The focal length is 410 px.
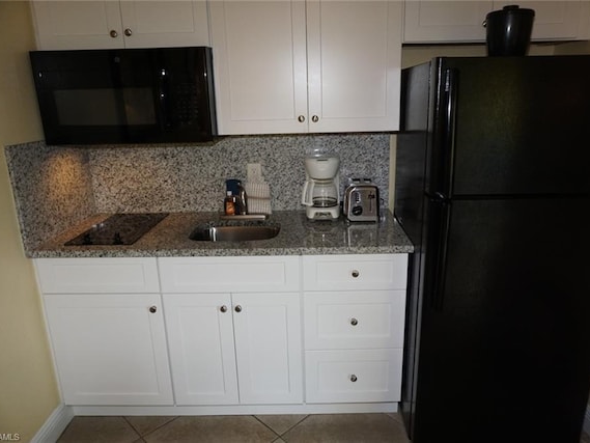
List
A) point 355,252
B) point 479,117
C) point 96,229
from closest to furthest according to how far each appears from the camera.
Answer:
point 479,117
point 355,252
point 96,229

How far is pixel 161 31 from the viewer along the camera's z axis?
1.79 metres

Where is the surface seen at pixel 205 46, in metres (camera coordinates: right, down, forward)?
(-0.39, -0.76, 1.80)

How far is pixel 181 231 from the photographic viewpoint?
79.7 inches

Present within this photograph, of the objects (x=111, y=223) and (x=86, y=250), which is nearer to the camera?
(x=86, y=250)

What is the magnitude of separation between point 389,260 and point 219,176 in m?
1.08

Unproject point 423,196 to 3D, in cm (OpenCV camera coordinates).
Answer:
(51, -10, 161)

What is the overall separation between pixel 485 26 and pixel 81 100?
5.65ft

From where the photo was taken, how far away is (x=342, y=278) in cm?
181

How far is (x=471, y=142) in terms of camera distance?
143cm

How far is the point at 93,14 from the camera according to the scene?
1.78 metres

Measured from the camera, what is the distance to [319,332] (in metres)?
1.89

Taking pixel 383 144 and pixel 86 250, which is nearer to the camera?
pixel 86 250

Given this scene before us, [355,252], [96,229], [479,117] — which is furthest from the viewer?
[96,229]

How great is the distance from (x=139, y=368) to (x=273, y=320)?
689 millimetres

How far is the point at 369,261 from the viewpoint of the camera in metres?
1.79

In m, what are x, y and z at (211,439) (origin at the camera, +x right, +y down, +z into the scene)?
(-0.39, 1.03, 1.94)

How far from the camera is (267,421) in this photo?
2032 mm

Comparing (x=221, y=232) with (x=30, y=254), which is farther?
(x=221, y=232)

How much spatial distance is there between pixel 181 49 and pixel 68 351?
1466 millimetres

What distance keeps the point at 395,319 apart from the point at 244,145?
3.95 ft

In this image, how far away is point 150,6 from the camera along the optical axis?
177 centimetres

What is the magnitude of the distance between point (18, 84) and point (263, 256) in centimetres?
125
